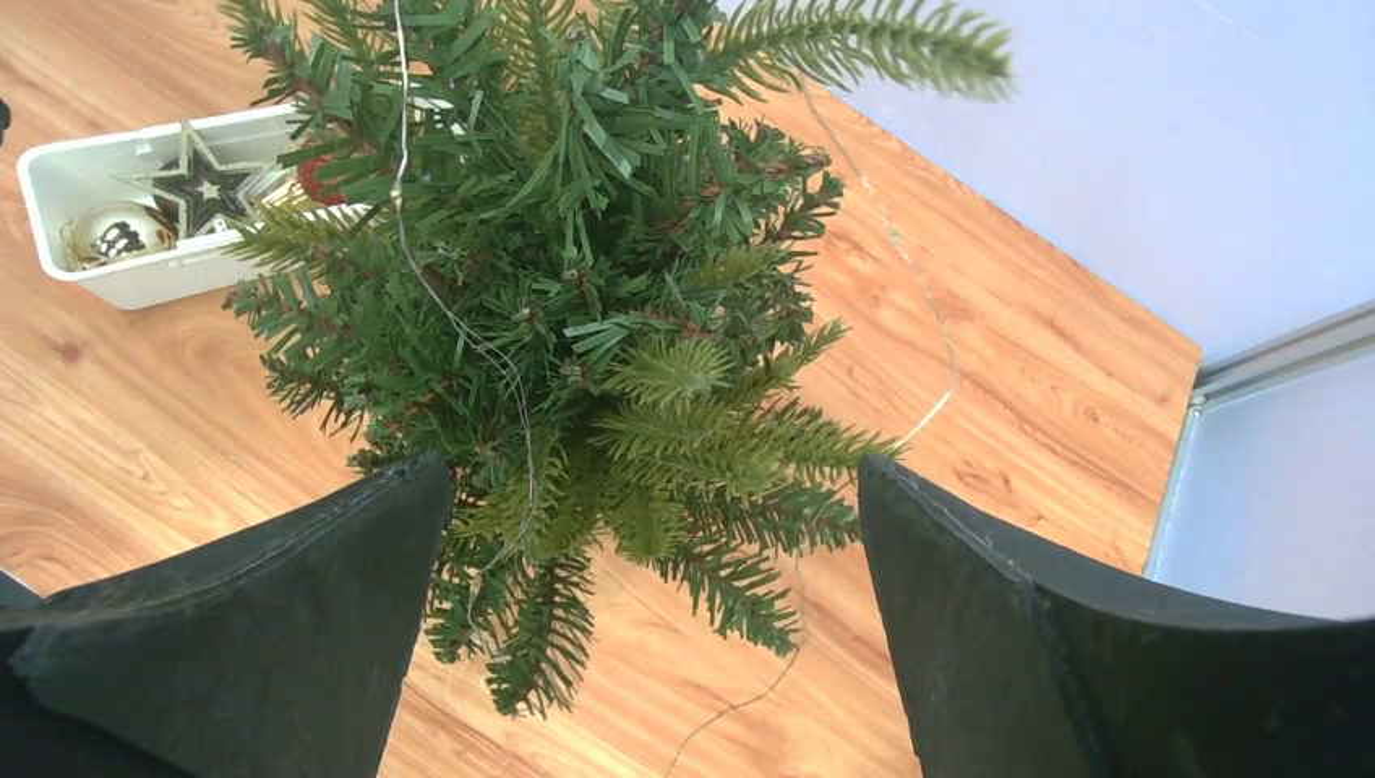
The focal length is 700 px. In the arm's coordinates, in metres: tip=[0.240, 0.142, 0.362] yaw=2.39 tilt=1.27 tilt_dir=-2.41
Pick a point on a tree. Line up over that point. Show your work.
Tree: pixel (542, 323)
Where the gripper would land: (619, 511)
Error right in the picture ~ -0.025 m
Error up in the picture ~ 0.030 m
Picture right, in the arm's axes = (cos(yaw), sin(yaw)) = (cos(2.39), sin(2.39)) = (-0.731, 0.683)
Picture up, in the arm's axes = (-sin(yaw), cos(yaw)) = (-0.683, -0.731)
Move = error right * picture right + error up * picture up = -0.025 * (-0.731, 0.683) + 0.030 * (-0.683, -0.731) = (-0.002, -0.039) m
Goal = tip + move = (0.240, 0.142) + (-0.002, -0.039) = (0.238, 0.103) m
Distance to move = sqrt((-0.002)**2 + (-0.039)**2) = 0.039 m
Lined up already (within 0.02 m)? 0.039 >= 0.02, so no
